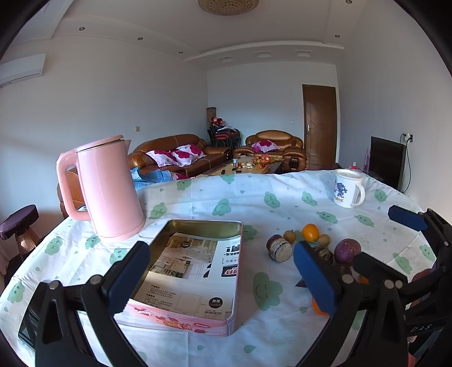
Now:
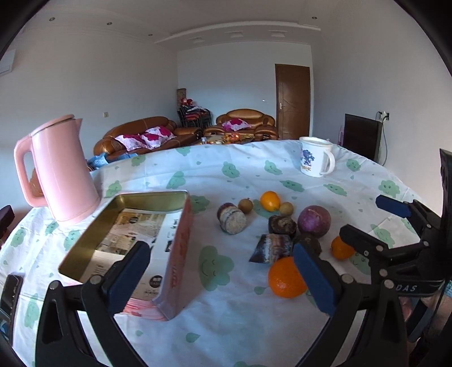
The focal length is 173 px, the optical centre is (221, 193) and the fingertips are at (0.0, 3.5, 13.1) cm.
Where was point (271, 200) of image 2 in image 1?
[312, 232]
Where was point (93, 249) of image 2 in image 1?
[147, 270]
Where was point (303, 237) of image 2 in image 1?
[339, 266]
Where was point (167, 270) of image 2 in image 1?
[236, 294]
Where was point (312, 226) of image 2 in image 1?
[346, 256]
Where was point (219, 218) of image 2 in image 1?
[269, 248]
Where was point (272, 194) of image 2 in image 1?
[313, 226]
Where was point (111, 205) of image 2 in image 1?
[164, 229]
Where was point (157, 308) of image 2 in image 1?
[227, 326]
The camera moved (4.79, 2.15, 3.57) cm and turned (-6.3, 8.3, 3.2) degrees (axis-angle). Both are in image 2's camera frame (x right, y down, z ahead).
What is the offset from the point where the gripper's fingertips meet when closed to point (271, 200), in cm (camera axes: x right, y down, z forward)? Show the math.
Same point in image 1: (312, 232)
Lens distortion: too large to triangulate
Estimated depth ≈ 28.8 cm
Right of the camera ≈ 8.7 cm
Down from the camera ≈ 1.3 cm
Offset = (right, down, depth) - fingertips = (8.7, 1.3, 28.8) - (0.0, 3.5, 13.1) = (8.7, -2.2, 15.7) cm
Between the fingers? no
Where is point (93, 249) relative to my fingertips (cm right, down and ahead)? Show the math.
Same point in image 1: (147, 270)
Lens distortion: too large to triangulate
Estimated depth ≈ 20.3 cm
Right of the camera ≈ -19.8 cm
Down from the camera ≈ 8.7 cm
Offset = (right, down, depth) - fingertips = (-19.8, 8.7, 20.3) - (0.0, 3.5, 13.1) = (-19.8, 5.2, 7.2) cm
Between the fingers? no
